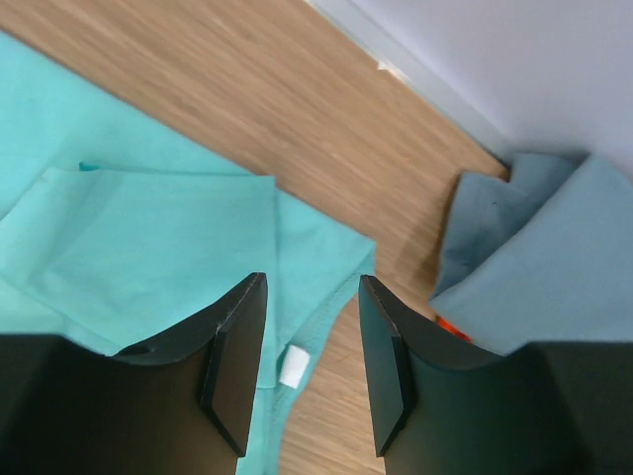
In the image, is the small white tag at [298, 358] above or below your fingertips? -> The small white tag at [298, 358] appears below the fingertips in the image.
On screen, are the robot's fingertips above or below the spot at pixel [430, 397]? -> The robot's fingertips appear above the spot at pixel [430, 397] in the frame.
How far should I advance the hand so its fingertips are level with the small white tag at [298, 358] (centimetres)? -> Still 2.7 centimetres.
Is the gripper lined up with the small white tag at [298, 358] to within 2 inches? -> no
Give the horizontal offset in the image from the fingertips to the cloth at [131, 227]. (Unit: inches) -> 4.6 inches to the left, approximately.
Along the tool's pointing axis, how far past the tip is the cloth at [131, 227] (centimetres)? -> Something like 7.8 centimetres.
